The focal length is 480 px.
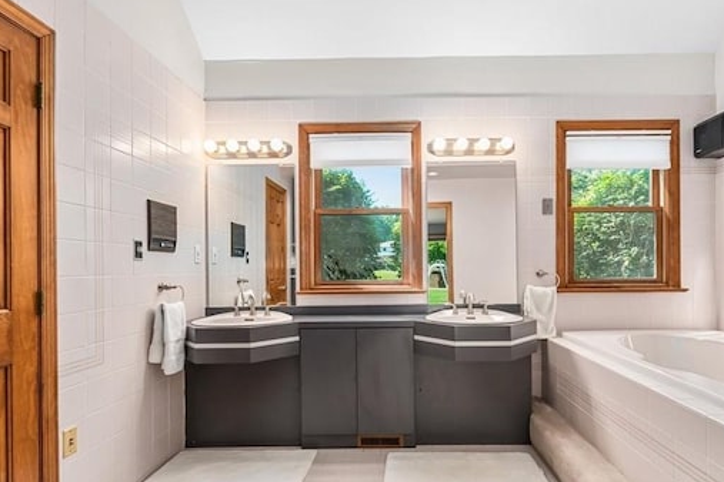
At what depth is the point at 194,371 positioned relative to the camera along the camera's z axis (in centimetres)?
302

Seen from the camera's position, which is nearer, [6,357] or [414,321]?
[6,357]

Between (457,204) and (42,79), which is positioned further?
(457,204)

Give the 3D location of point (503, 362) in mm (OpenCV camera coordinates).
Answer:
(863, 744, 2846)

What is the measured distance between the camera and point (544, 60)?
3.16 metres

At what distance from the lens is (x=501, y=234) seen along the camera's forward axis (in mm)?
3147

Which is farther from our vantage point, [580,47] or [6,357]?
[580,47]

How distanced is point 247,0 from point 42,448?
2.54 m

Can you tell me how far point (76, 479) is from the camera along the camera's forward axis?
2003mm

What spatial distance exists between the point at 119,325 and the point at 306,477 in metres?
1.20

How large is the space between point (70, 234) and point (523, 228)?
250cm

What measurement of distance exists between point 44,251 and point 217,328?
96 cm

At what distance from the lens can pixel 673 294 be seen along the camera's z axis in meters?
3.07

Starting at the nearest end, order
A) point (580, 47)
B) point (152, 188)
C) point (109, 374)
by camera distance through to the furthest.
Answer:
point (109, 374) < point (152, 188) < point (580, 47)

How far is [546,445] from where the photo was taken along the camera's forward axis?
250cm

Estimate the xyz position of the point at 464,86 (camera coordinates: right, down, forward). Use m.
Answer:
(0.69, -1.02, 3.21)

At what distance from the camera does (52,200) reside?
75.9 inches

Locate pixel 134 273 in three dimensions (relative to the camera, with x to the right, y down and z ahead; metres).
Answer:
(-1.10, 0.16, 2.45)

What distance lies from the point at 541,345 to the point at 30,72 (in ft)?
9.85

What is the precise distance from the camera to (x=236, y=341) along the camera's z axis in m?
2.61

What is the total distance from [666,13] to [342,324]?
2.74 m

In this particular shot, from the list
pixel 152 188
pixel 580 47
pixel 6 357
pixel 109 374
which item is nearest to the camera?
pixel 6 357

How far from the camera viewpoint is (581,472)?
2.04 meters
